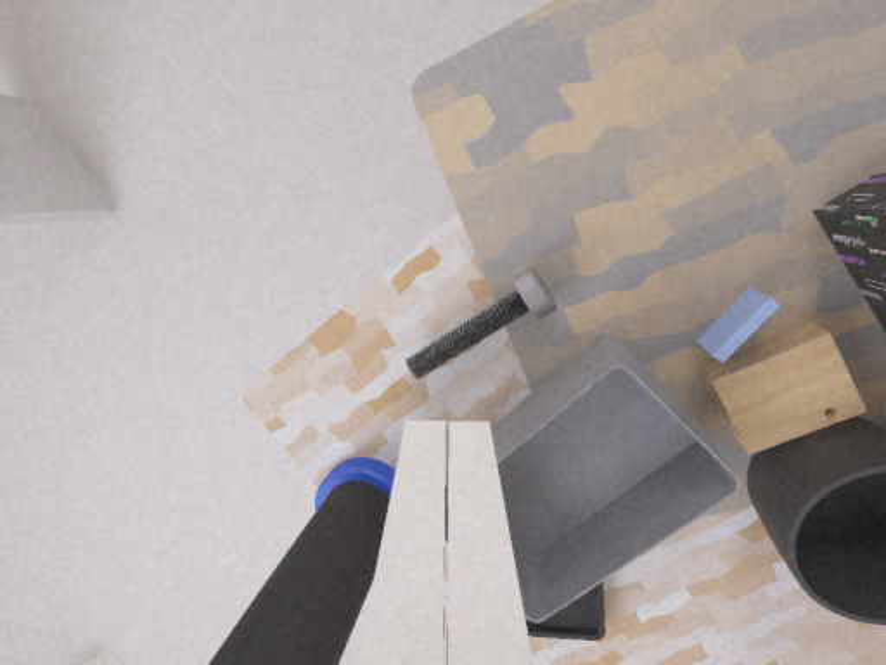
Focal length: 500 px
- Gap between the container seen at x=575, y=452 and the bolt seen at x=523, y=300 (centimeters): 4.0
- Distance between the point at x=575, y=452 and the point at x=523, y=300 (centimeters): 14.2
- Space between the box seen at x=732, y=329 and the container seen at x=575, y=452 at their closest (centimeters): 4.0
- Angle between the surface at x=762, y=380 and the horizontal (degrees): 0
